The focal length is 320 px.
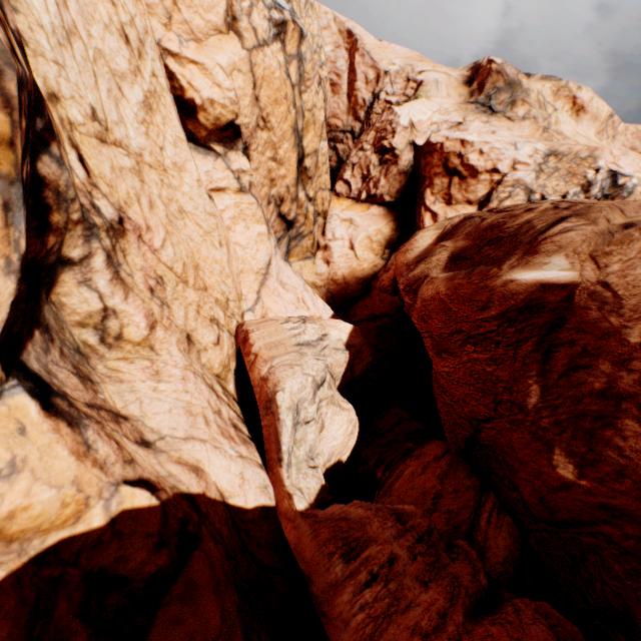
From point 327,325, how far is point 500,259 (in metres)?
8.20

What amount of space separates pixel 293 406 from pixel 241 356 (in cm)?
572

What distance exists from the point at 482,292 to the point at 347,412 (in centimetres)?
748

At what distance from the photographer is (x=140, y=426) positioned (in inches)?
336

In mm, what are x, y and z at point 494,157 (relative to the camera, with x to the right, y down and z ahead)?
(14088, -13195, 25984)

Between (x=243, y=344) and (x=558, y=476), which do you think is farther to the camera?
(x=243, y=344)

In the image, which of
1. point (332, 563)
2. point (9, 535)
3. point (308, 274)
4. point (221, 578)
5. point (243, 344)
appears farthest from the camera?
point (308, 274)

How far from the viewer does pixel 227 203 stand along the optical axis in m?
18.3

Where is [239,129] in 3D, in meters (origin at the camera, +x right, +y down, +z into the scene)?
(-4.65, -11.01, 18.50)

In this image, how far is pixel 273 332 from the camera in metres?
15.0

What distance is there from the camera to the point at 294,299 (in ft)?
66.1

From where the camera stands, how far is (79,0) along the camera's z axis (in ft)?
30.5

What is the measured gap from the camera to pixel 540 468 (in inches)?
390

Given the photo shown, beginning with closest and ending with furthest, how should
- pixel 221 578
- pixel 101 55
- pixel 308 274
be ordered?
pixel 221 578
pixel 101 55
pixel 308 274

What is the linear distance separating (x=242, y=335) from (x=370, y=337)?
18026 mm

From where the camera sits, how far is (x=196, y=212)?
14.5 m

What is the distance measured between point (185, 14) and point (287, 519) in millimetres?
22397

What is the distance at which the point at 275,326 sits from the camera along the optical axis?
1559 cm

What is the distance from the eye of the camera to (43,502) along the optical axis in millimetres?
5438

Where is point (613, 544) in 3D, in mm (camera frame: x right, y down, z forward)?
(8134, 6215, 8898)

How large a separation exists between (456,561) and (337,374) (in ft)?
29.1

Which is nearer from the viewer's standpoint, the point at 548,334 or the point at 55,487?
the point at 55,487

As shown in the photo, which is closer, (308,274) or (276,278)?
(276,278)
